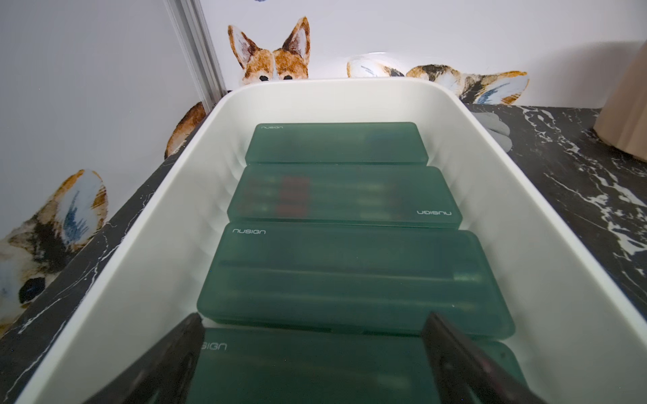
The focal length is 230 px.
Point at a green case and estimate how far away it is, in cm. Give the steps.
Location: (374, 142)
Edges: (250, 142), (423, 143)
Size in the image = √((423 - 250)² + (143 - 142)²) = 173 px
Physical size ≈ 19.0 cm
Depth = focal length × physical size / size in the image = 230 × 19.0 / 173 = 25.3 cm
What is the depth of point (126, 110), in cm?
30.5
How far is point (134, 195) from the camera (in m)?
0.26
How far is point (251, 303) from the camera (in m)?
0.15
